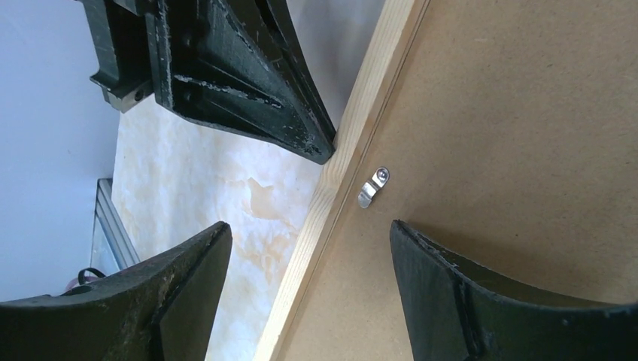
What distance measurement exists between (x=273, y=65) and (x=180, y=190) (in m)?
0.247

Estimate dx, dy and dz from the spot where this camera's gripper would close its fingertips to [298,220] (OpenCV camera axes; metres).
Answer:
(-0.010, 0.005, 0.067)

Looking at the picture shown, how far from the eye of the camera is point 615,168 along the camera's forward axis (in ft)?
0.330

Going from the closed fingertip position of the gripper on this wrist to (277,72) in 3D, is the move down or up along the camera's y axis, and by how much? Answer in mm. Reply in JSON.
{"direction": "up", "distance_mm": 65}

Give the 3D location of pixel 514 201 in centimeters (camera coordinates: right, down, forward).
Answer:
(7.2, 0.7, 12.0)

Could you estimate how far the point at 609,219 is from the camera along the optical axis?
10.2cm

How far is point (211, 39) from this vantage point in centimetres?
13.5

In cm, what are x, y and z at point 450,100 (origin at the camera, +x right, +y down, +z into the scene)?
(5.4, -3.4, 13.3)

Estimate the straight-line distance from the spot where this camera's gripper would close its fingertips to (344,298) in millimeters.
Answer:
58

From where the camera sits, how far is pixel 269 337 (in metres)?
0.221

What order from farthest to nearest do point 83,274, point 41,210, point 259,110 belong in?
point 41,210
point 83,274
point 259,110

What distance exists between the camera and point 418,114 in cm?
14.3

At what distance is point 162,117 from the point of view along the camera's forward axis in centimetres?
35.3

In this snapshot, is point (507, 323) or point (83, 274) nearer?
point (507, 323)

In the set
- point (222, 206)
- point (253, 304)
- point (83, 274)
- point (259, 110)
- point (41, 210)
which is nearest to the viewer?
point (259, 110)

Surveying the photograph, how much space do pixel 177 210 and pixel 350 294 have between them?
0.789ft

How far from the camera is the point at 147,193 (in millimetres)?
405

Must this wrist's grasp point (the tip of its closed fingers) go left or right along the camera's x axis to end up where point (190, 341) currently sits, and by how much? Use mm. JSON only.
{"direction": "left", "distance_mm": 36}

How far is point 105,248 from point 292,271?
504 millimetres

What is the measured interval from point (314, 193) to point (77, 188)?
1.803 feet

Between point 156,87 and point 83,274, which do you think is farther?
point 83,274

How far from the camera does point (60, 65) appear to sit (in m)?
0.430

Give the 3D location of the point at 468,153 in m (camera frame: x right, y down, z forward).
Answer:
(0.060, -0.012, 0.130)

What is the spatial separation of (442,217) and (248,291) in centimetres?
18.3

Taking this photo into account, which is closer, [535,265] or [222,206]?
[535,265]

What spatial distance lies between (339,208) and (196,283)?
0.291 ft

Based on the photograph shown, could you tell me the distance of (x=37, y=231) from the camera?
1.781ft
